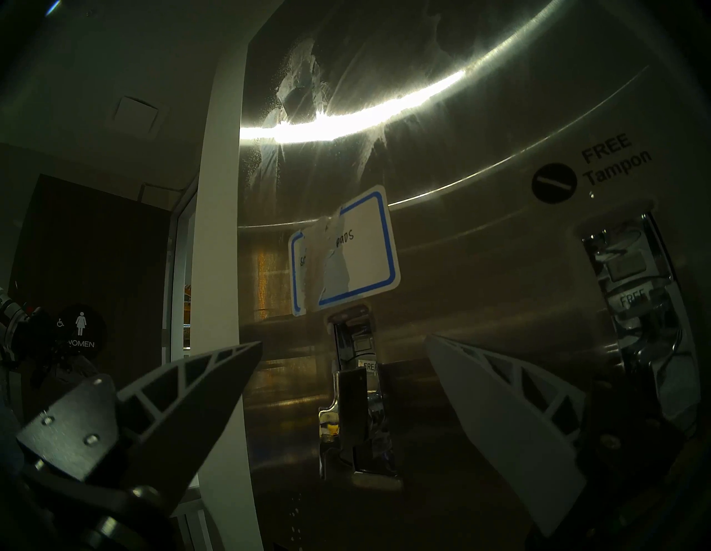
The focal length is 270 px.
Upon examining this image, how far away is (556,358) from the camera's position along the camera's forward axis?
0.273ft

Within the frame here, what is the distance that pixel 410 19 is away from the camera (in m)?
0.151

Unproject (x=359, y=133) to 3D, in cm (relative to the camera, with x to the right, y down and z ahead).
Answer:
(0.5, -8.8, 16.5)

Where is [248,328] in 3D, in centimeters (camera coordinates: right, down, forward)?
(-8.4, 4.5, 21.8)

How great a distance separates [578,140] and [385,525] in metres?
0.190

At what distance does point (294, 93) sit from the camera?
0.233 meters

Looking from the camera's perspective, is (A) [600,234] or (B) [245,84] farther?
(B) [245,84]

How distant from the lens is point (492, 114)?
0.109 metres

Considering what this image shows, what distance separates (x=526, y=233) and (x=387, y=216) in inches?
2.62

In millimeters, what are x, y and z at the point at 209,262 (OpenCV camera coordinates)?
(-239, -17, 444)

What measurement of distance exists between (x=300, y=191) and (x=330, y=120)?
5.6 centimetres

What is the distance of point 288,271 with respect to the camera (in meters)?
0.192

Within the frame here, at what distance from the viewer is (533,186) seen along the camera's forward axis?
0.095m

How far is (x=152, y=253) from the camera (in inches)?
64.00

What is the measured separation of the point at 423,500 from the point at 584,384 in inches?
3.28

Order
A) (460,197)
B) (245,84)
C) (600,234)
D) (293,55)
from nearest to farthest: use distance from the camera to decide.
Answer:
(600,234) → (460,197) → (293,55) → (245,84)

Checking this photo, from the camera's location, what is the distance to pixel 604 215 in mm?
78

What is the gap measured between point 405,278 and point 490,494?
9.7cm

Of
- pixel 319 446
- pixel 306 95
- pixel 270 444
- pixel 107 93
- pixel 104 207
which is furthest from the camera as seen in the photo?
pixel 104 207

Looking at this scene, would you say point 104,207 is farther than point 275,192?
Yes

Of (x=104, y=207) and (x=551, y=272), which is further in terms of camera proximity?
(x=104, y=207)

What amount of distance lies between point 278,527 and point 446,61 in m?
0.316

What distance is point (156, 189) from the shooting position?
5.463 ft
